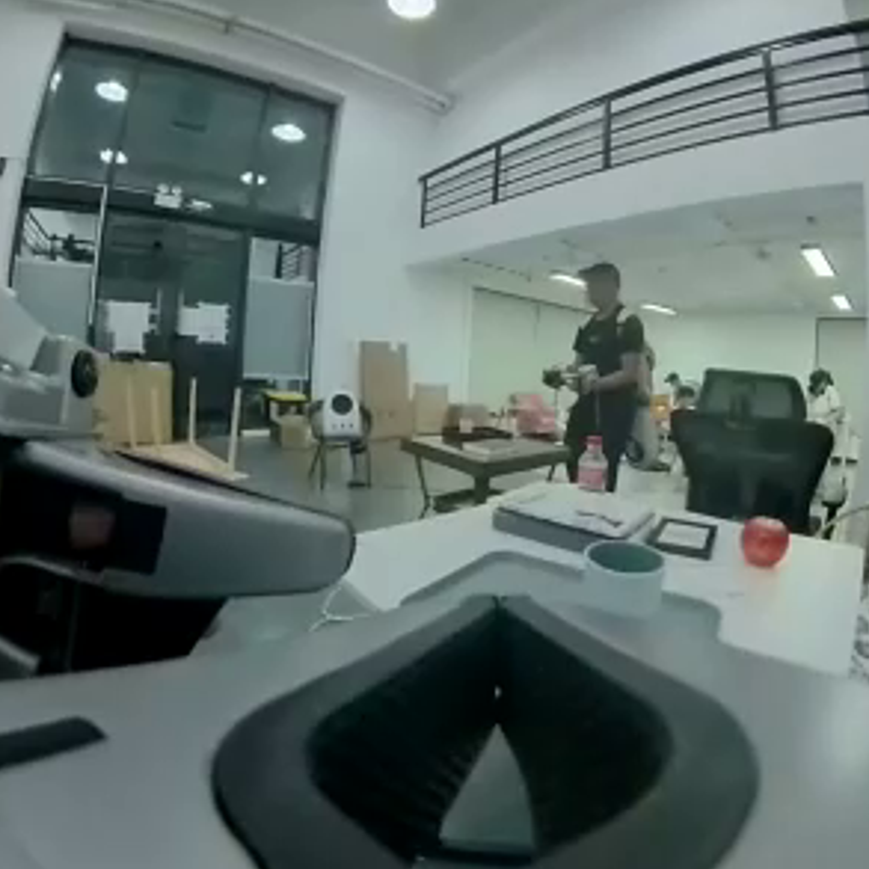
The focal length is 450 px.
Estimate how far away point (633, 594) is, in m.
0.371
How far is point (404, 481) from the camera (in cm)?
384.9
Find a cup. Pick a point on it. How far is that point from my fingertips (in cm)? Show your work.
Where the fingertips would meet: at (466, 596), depth ≈ 10.7 cm
Cup: at (633, 585), depth ≈ 37.0 cm
Ahead = object depth − fingertip depth = 37.0 − 10.7 = 26.3 cm
Right of the fingertips ≈ 13.1 cm
Down from the fingertips ≈ 12.5 cm
Distance = √(ahead² + right² + down²) = √(26.3² + 13.1² + 12.5²) = 31.9 cm
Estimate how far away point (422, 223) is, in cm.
626.2
